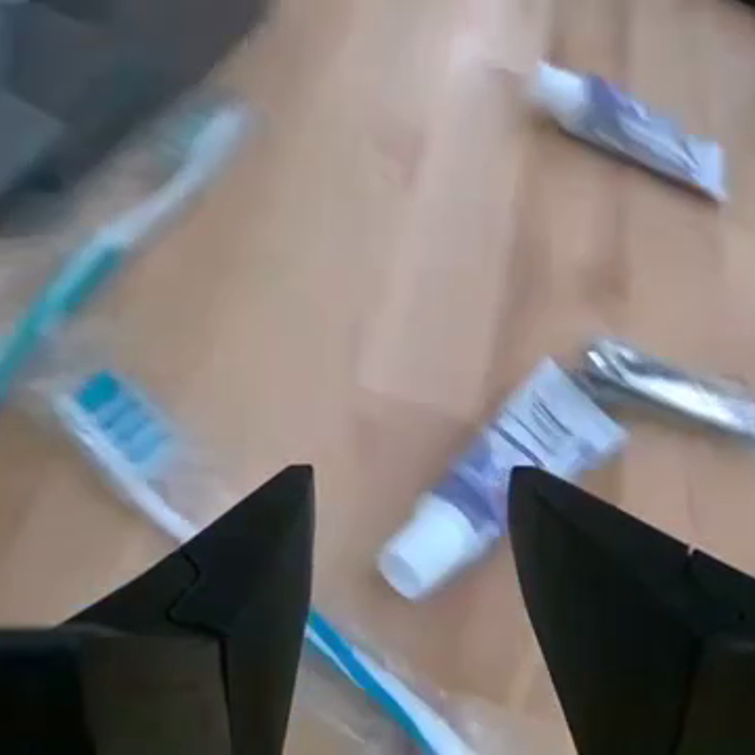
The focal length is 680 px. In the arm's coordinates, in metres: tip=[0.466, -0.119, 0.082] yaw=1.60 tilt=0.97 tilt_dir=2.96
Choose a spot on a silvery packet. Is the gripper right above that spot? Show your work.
Silvery packet: at (680, 393)
Where the gripper would land: (306, 625)
Offset right in the picture ≈ 0.124 m
Offset up in the picture ≈ 0.082 m
Picture right, in the arm's axes = (cos(yaw), sin(yaw)) = (cos(1.60), sin(1.60)) = (-0.029, 1.000)
Picture up, in the arm's axes = (-sin(yaw), cos(yaw)) = (-1.000, -0.029)
Move = offset right · picture right + offset up · picture up = 0.124 · (-0.029, 1.000) + 0.082 · (-1.000, -0.029) = (-0.086, 0.122) m
New position = tip + move = (0.466, -0.119) + (-0.086, 0.122) = (0.380, 0.003) m
Length of the move = √((-0.086)² + 0.122²) = 0.149 m
Lined up (within 0.02 m)? 0.149 ≥ 0.02, so no
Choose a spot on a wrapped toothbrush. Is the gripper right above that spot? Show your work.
Wrapped toothbrush: at (76, 294)
Where the gripper would land: (306, 625)
Offset right in the picture ≈ -0.073 m
Offset up in the picture ≈ 0.087 m
Picture right, in the arm's axes = (cos(yaw), sin(yaw)) = (cos(1.60), sin(1.60)) = (-0.029, 1.000)
Picture up, in the arm's axes = (-sin(yaw), cos(yaw)) = (-1.000, -0.029)
Move = offset right · picture right + offset up · picture up = -0.073 · (-0.029, 1.000) + 0.087 · (-1.000, -0.029) = (-0.085, -0.076) m
New position = tip + move = (0.466, -0.119) + (-0.085, -0.076) = (0.381, -0.195) m
Length of the move = √((-0.085)² + (-0.076)²) = 0.114 m
Lined up (within 0.02 m)? 0.114 ≥ 0.02, so no
